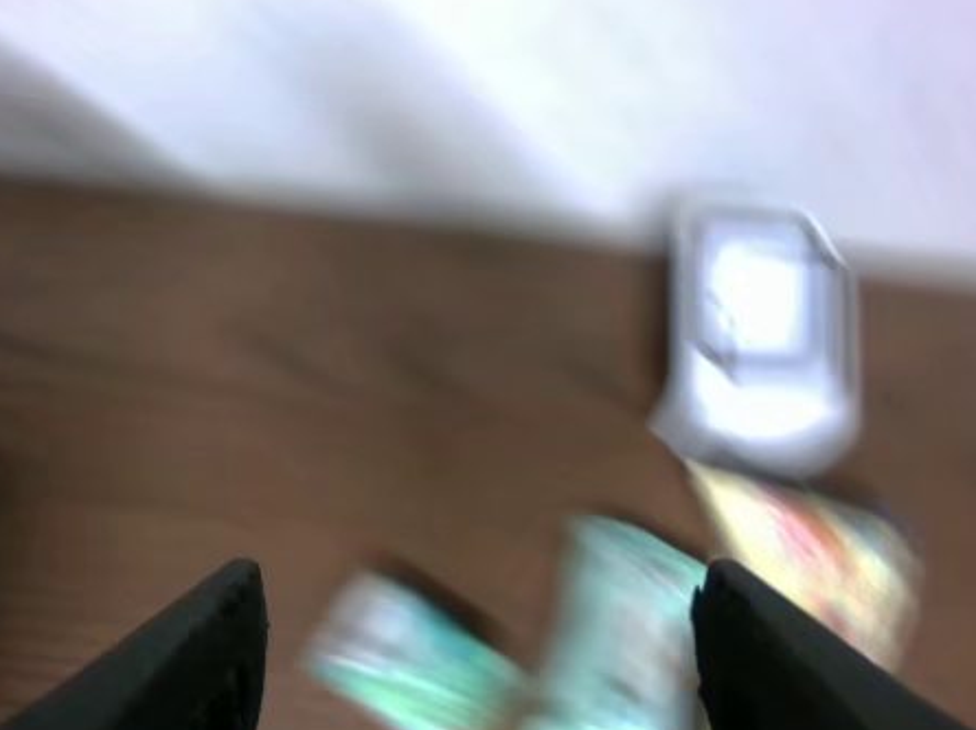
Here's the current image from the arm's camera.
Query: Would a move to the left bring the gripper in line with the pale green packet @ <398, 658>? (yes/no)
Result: Yes.
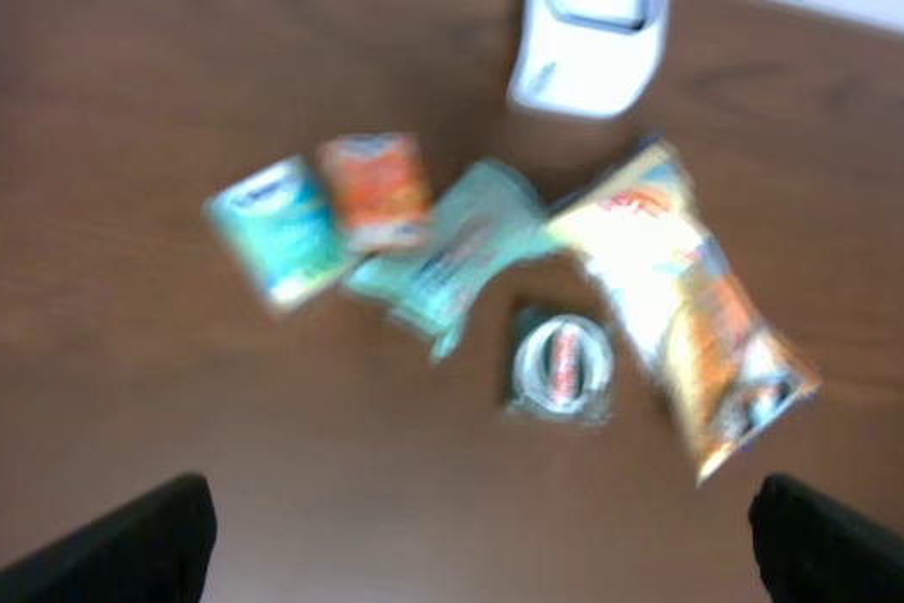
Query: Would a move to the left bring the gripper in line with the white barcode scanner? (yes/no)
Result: No.
